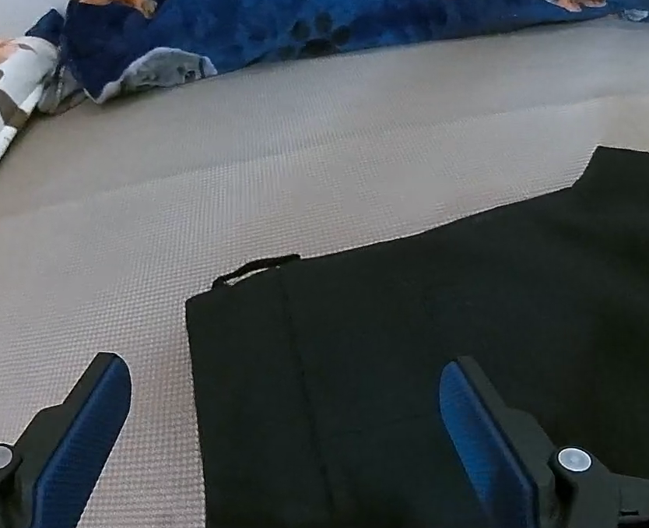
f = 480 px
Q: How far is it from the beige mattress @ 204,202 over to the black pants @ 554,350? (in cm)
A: Estimated: 24.4 centimeters.
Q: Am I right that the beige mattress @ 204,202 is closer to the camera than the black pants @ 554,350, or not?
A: No
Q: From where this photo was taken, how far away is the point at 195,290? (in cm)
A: About 27.1 centimeters.
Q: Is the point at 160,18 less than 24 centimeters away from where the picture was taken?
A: No
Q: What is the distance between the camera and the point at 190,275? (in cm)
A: Approximately 28.1 centimeters.
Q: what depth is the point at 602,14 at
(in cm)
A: Around 49.8 centimeters.
